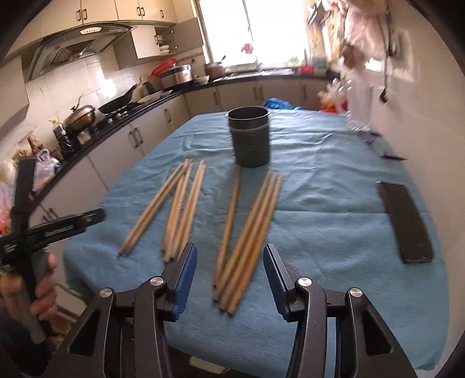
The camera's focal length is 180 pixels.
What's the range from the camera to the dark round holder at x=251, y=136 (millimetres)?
293 mm
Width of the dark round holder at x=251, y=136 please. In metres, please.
0.069 m
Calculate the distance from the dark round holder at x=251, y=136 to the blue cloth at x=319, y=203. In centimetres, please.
15.9 cm
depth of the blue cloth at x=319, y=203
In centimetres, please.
24.3 cm
